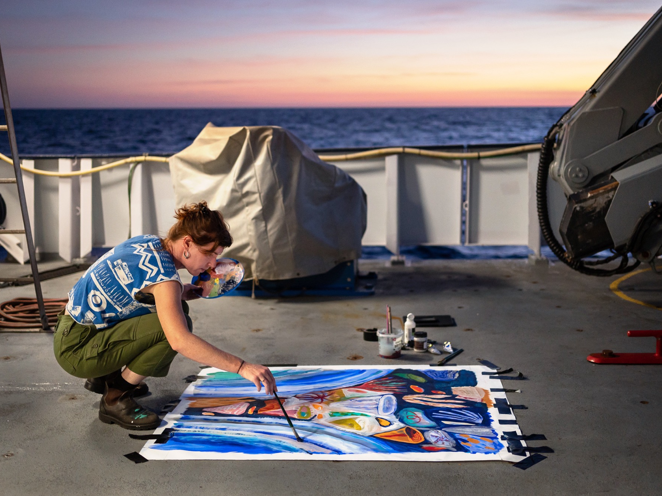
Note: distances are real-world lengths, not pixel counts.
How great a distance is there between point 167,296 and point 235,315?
2422mm

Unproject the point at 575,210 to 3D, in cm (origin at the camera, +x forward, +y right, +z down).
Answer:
(424, 161, -25)

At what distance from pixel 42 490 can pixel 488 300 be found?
3757 millimetres

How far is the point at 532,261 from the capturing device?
6665 millimetres

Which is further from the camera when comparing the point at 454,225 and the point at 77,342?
the point at 454,225

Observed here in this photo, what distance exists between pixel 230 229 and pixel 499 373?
2472mm

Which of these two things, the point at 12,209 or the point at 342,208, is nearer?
the point at 342,208

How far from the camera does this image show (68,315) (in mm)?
3026

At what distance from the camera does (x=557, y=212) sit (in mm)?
4588

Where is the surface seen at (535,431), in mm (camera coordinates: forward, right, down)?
(2912, 922, 829)

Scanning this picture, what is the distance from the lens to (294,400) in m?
3.28

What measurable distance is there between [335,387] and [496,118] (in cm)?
7127

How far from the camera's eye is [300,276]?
5206 mm

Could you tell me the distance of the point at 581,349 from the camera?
4.06 m

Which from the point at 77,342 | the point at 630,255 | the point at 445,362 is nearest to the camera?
the point at 77,342

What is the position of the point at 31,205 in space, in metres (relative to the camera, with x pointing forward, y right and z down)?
(7.19, -3.35, -0.48)

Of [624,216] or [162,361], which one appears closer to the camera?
[162,361]

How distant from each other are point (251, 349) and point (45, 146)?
141 feet

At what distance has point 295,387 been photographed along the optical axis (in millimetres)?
3464

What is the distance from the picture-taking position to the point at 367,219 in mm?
7085

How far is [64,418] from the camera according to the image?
3152mm

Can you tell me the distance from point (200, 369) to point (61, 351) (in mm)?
1020

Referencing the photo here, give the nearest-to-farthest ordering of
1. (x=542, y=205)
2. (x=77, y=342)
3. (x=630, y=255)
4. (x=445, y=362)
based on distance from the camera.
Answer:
1. (x=77, y=342)
2. (x=445, y=362)
3. (x=542, y=205)
4. (x=630, y=255)
